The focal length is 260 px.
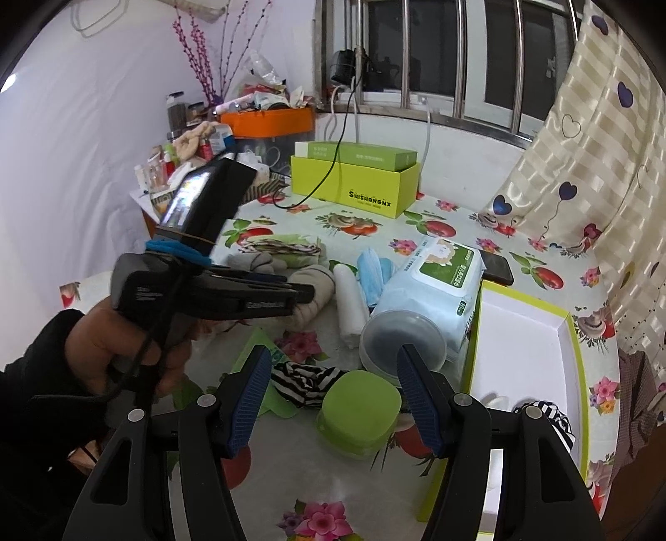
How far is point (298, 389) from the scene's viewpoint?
188 mm

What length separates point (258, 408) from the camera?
0.092 metres

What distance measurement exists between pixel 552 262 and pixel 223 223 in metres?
0.591

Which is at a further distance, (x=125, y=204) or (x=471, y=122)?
(x=125, y=204)

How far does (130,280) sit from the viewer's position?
0.103m

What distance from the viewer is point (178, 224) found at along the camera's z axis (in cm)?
13.7

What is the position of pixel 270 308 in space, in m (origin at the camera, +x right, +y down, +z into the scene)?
(-0.042, 0.017, 0.168)

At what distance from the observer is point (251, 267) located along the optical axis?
11.87 inches

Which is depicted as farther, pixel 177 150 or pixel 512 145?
pixel 177 150

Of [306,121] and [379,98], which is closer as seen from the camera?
[379,98]

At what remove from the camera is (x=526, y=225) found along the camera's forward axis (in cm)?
44.7

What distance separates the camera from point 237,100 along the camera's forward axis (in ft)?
1.934

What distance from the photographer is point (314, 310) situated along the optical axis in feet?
0.880

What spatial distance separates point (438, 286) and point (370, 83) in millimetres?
648

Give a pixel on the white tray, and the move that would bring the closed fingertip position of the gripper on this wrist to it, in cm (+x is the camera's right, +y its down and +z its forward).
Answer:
[529, 354], offset (23.7, 4.9, 10.4)

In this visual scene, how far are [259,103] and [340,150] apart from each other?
0.323 metres

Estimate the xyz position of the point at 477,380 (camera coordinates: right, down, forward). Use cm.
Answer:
(14.7, 9.9, 21.7)

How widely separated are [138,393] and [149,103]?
118.1 centimetres
